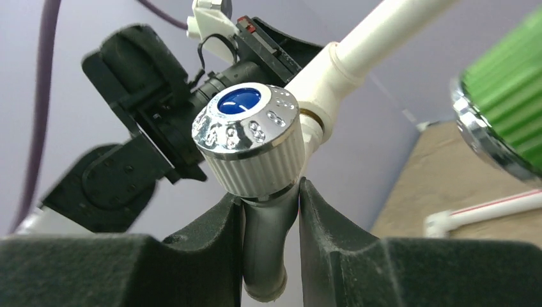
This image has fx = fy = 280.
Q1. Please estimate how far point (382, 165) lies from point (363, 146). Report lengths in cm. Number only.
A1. 7.2

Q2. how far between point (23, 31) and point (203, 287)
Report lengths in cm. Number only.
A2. 66.4

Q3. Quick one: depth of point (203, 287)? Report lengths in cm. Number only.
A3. 5.9

